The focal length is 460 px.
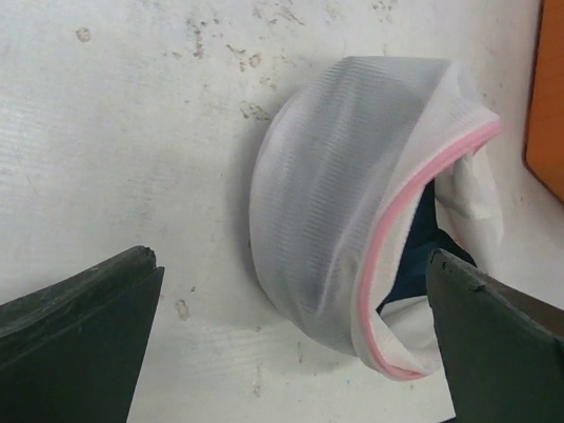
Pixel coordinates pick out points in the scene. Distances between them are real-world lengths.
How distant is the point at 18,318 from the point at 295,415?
0.781 ft

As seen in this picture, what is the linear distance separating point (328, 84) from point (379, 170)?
0.212 ft

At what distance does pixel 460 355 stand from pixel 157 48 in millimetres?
209

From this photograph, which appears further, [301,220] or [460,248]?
[460,248]

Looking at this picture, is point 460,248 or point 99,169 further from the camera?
point 460,248

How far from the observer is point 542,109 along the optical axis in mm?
505

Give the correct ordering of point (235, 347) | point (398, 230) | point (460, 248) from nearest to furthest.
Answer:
point (398, 230), point (235, 347), point (460, 248)

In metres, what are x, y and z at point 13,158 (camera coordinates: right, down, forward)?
(-0.115, -0.023, 0.200)

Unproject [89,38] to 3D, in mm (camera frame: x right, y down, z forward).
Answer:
(-92, -83, 221)

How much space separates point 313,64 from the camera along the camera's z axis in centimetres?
31.2

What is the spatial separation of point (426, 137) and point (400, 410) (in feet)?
0.838

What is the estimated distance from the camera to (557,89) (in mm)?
494

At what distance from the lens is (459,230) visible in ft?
0.959

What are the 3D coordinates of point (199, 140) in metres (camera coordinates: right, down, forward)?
(-0.046, -0.040, 0.256)

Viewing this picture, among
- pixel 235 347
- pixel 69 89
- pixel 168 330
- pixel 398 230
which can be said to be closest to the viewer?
pixel 398 230

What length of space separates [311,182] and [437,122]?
0.068 metres

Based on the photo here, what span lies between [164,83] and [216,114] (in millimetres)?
33

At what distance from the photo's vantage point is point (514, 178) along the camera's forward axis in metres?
0.500

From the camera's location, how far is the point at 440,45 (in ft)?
1.358

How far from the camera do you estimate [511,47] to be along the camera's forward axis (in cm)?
51.0

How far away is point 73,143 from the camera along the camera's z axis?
0.216 m

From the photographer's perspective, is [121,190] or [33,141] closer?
[33,141]

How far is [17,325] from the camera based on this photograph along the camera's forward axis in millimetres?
86
